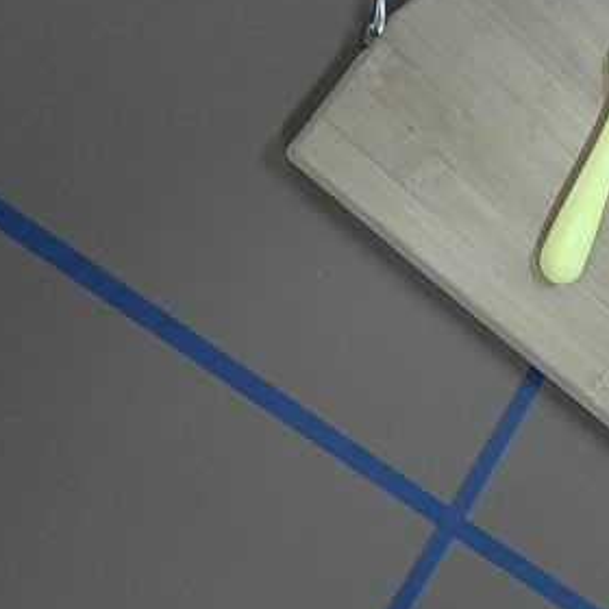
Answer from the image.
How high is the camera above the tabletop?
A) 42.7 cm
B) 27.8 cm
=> A
